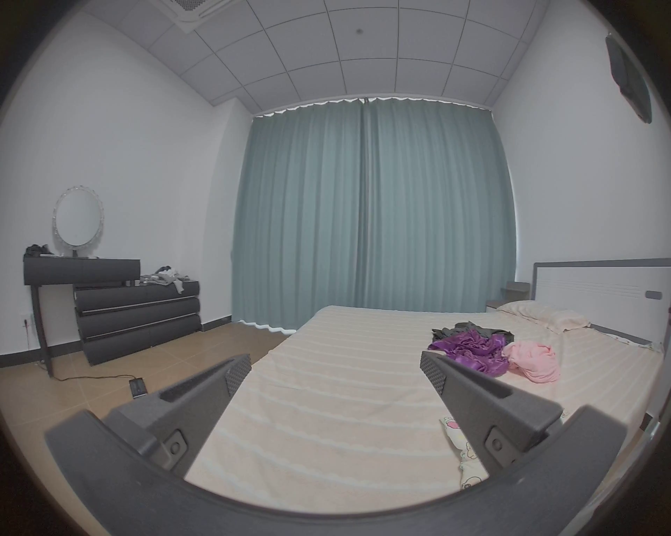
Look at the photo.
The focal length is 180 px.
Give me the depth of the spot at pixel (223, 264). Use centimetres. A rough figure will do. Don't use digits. One hundred ninety-three centimetres
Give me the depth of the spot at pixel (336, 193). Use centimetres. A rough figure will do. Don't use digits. One hundred eighty centimetres
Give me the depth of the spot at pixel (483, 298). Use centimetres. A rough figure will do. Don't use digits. One hundred fifty-six centimetres
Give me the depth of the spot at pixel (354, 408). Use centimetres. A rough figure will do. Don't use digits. Thirty-seven centimetres
